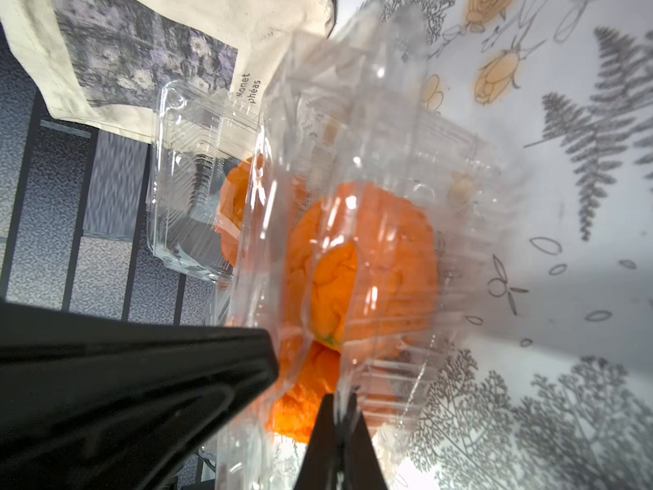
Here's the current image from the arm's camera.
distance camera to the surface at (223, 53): 13 inches.
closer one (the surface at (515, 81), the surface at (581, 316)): The surface at (581, 316).
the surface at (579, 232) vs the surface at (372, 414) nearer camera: The surface at (579, 232).
